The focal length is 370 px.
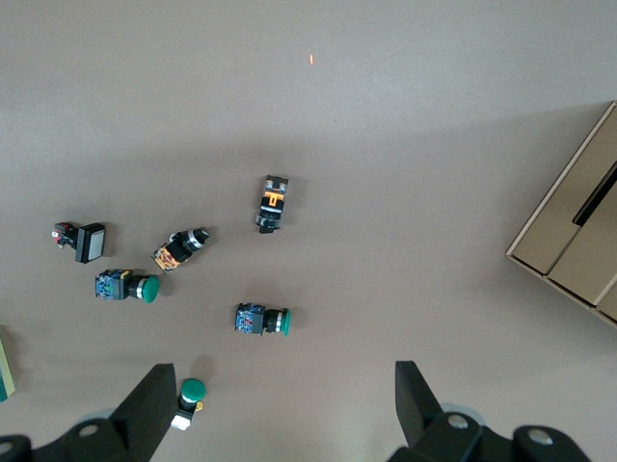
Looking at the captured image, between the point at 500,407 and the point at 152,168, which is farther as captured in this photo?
the point at 500,407

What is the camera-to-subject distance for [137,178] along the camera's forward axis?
501 mm

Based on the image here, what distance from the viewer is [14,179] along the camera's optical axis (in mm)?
498

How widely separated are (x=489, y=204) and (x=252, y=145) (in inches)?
13.30

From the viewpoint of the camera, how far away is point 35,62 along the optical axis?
459 millimetres

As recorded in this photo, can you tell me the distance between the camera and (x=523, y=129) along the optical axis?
19.39 inches

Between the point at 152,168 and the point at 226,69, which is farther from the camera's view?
the point at 152,168

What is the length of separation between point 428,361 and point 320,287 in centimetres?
21.8

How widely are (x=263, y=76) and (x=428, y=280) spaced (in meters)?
0.37

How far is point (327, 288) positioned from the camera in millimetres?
553

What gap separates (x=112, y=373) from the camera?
0.59m

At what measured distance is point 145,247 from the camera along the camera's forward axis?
0.53 metres

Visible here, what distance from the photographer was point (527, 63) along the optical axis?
0.47 metres

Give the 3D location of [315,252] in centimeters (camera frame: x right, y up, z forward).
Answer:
(0.7, -2.9, 53.7)

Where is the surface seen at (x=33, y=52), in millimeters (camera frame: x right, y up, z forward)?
(-342, 222, 456)

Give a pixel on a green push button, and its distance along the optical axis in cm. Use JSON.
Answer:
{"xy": [188, 394], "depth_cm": 56.6}

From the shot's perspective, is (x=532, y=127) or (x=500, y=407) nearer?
(x=532, y=127)

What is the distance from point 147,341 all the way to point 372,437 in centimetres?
40.7
